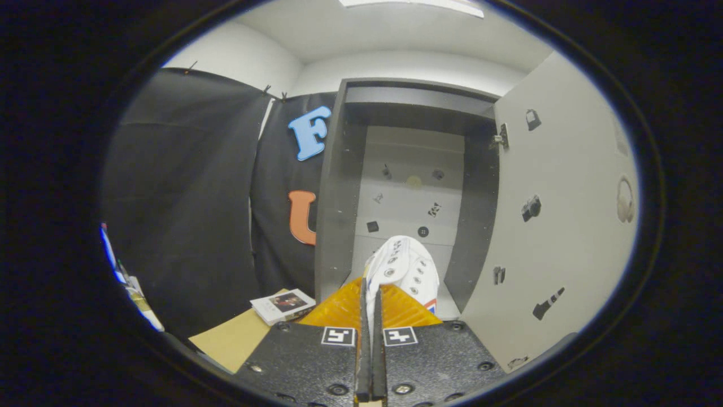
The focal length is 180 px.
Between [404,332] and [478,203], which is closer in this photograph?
[404,332]

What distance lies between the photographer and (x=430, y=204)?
583 millimetres

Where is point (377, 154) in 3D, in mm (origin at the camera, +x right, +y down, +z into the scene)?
(38, -203, 614)

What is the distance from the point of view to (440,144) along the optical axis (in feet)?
1.879

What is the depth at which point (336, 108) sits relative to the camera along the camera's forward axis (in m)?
0.343

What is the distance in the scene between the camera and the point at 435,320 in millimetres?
78

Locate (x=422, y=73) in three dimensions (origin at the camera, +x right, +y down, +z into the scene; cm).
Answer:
(41.5, -111.9, 94.0)

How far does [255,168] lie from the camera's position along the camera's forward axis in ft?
2.941

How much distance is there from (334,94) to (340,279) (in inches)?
42.84

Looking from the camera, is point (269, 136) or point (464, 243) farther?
point (269, 136)

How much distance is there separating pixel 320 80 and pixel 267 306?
1755 mm

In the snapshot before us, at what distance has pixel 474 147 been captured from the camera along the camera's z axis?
456 mm

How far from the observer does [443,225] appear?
573mm

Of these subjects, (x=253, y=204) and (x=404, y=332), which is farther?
(x=253, y=204)

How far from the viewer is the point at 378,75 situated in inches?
39.56

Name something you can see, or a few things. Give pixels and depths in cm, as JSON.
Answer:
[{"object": "open shoe cabinet", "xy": [415, 169], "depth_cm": 59.2}]

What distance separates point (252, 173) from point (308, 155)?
14.69 inches

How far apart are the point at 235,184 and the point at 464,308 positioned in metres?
1.145
